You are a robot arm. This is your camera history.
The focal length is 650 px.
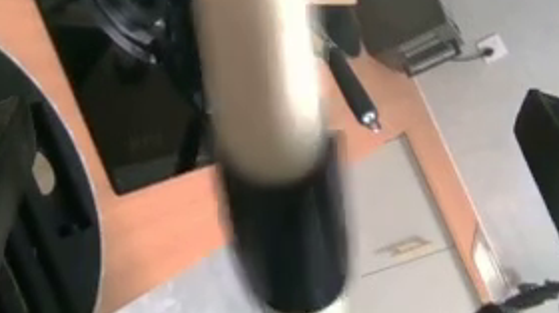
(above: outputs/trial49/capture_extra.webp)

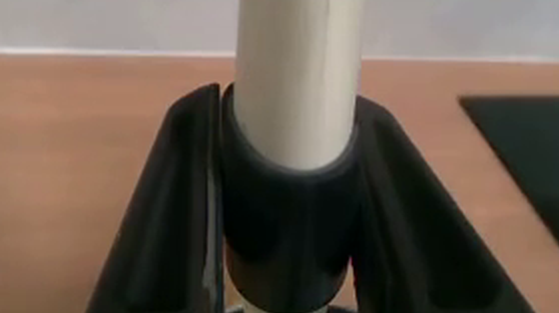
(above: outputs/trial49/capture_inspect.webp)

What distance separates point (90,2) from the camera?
608 mm.
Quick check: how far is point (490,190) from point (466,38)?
252 mm.
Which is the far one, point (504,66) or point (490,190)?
Point (504,66).
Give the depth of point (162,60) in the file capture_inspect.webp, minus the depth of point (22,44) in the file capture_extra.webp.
123 mm.
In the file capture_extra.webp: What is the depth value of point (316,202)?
101 mm.
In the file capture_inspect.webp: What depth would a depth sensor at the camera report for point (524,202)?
606 mm.
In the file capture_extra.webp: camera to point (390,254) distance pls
2014 mm.
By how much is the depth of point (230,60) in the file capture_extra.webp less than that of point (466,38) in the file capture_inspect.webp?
703 mm.
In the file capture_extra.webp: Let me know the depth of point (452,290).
1967 mm.
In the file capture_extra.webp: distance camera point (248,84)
91 mm.
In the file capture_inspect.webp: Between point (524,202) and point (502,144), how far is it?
76 mm.
